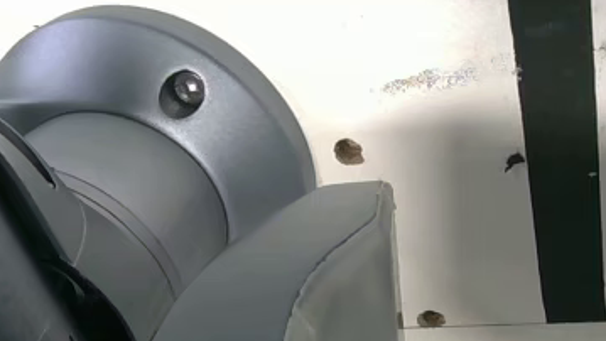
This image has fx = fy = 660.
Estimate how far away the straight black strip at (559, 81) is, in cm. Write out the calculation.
True size ≈ 2.0 cm
Edges: (518, 84), (594, 79)
Size in pixels = √((594 - 518)² + (84 - 79)²) = 76 px
Distance = focal length × true size / size in pixels = 660 × 2.0 / 76 = 17.4 cm
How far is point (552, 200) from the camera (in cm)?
19.7
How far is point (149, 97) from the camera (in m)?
0.178
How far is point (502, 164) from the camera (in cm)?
19.3
